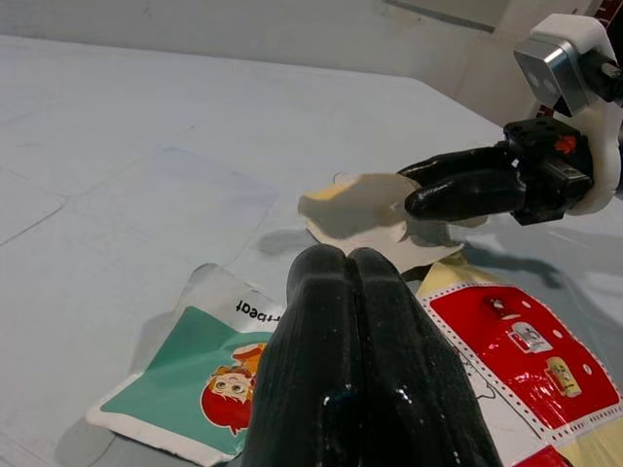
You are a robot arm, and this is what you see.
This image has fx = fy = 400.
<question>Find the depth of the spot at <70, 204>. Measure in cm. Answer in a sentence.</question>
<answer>I'd say 23.5 centimetres.</answer>
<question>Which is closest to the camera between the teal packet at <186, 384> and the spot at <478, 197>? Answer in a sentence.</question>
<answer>It looks like the teal packet at <186, 384> is nearer.</answer>
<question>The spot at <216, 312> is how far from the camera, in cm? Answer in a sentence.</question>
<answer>I'd say 17.3 centimetres.</answer>
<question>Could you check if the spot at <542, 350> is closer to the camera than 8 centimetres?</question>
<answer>no</answer>
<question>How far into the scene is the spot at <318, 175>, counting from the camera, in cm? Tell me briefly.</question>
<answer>Somewhere near 34.5 centimetres.</answer>
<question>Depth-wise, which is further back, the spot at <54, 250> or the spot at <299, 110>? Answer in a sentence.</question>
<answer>The farther one is the spot at <299, 110>.</answer>
